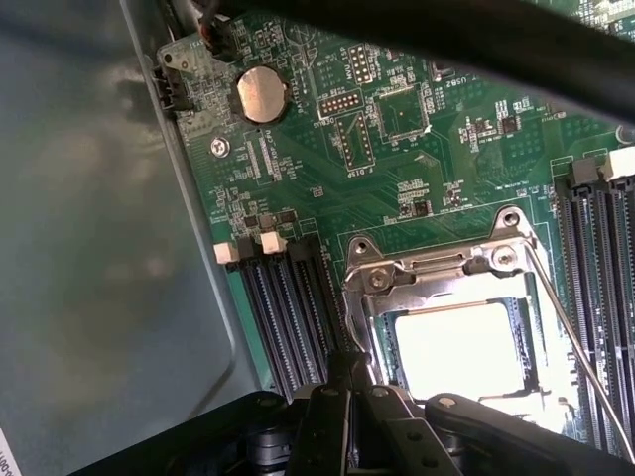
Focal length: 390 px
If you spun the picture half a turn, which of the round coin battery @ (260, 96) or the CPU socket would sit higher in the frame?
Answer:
the CPU socket
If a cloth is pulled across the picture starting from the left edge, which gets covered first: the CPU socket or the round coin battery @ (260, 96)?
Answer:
the round coin battery
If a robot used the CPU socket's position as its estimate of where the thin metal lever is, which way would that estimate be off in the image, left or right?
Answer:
left
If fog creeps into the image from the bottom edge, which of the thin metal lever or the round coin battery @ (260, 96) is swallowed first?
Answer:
the thin metal lever
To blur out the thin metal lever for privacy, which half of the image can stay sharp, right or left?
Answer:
left
